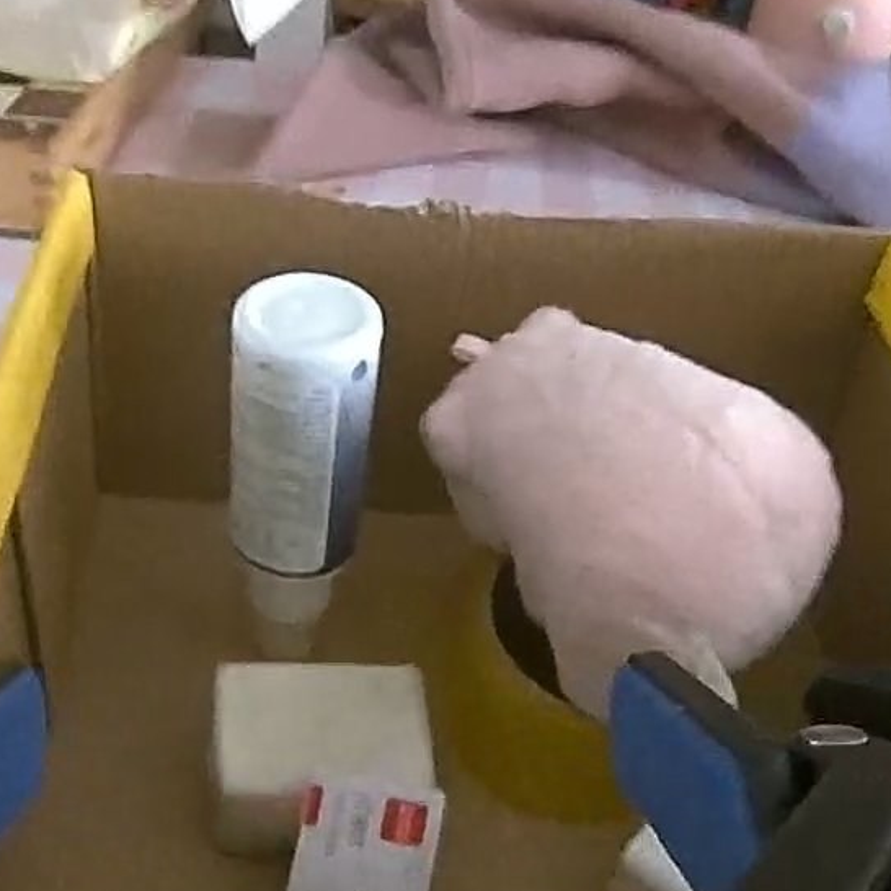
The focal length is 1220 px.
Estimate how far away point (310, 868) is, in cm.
25.1
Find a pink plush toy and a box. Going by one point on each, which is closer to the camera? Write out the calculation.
Pink plush toy: pixel (668, 506), depth ≈ 25.0 cm
Box: pixel (115, 859), depth ≈ 28.1 cm
Comparison: 25.0 < 28.1
Closer to the camera: pink plush toy
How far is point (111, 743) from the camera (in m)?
0.311
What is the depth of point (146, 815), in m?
0.293
